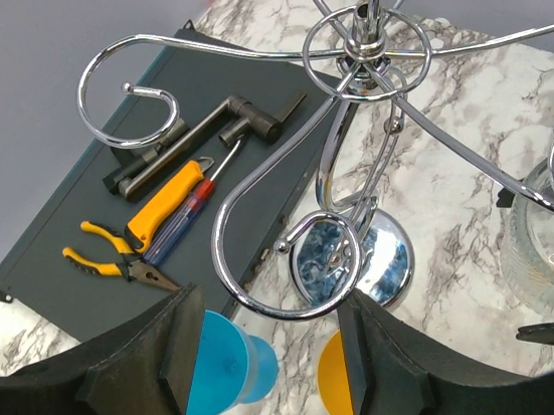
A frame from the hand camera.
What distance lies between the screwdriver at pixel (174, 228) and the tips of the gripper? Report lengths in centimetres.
33.4cm
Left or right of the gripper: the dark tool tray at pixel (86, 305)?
Left
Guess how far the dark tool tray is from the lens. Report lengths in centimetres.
45.4cm
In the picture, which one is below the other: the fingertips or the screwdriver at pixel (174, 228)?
The fingertips
